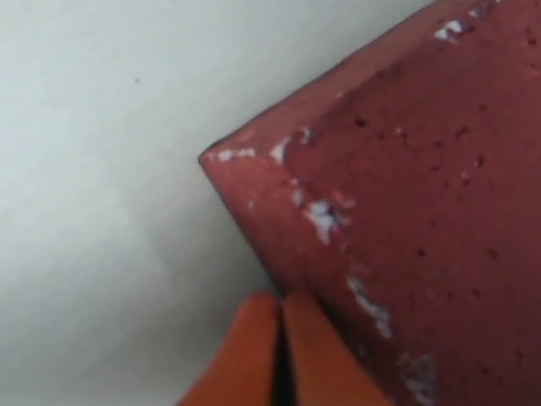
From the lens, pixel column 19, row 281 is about 12.7 centimeters away.
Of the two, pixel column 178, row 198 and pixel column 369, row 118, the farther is pixel column 178, row 198.
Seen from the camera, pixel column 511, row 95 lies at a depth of 10.8 centimeters.
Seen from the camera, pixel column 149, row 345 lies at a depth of 13.6 centimeters.
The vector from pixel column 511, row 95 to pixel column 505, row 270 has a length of 3.1 centimeters.
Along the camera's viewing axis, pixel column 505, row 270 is 10.7 centimeters out.
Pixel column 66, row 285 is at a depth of 13.0 centimeters.
